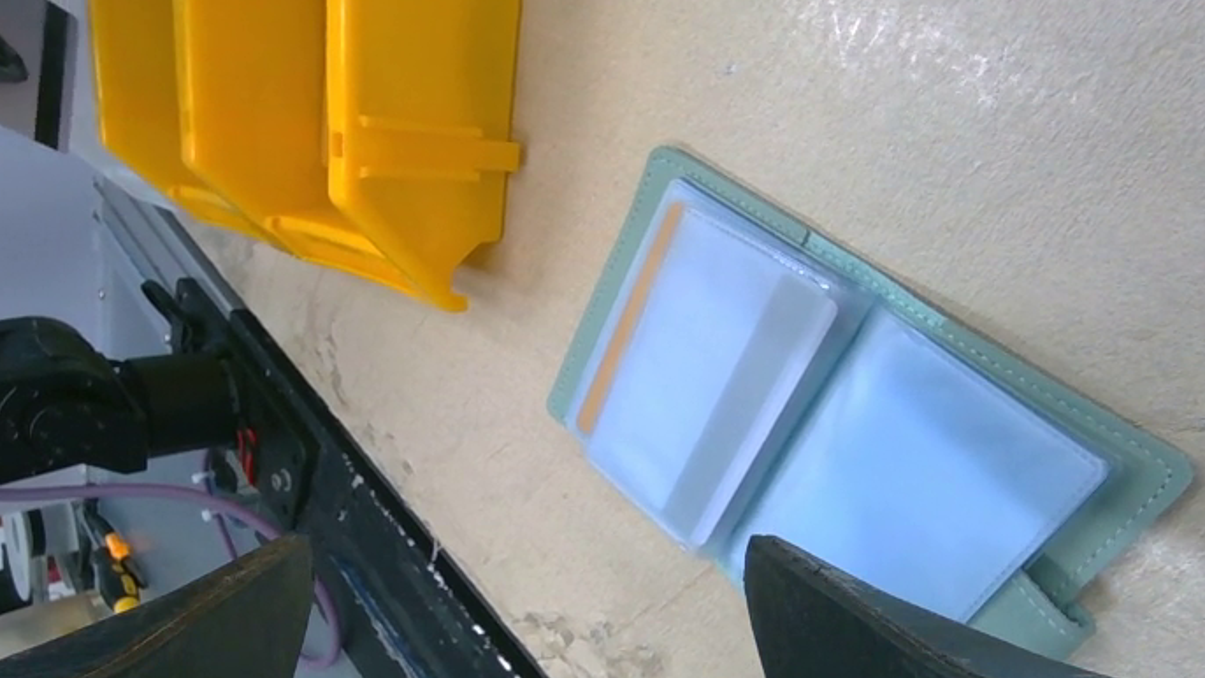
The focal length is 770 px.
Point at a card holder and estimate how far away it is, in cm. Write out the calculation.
Location: (786, 404)
Endpoints: (594, 294), (1078, 588)
Span in the image = √((1078 - 594)² + (588 - 294)²) = 566 px
Real span ≈ 16.2 cm
Depth = focal length · real span / span in the image = 770 · 16.2 / 566 = 22.0 cm
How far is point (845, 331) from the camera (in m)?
0.197
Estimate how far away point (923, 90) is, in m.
0.181
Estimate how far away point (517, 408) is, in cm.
31.1
